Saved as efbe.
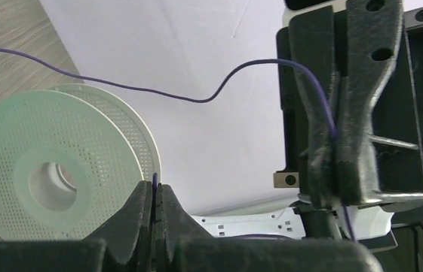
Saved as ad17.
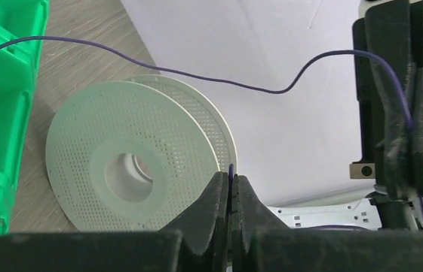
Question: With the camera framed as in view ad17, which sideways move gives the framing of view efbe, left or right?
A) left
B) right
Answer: B

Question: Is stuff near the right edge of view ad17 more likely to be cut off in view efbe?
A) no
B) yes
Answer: A

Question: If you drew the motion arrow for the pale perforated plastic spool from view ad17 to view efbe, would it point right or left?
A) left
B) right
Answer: A

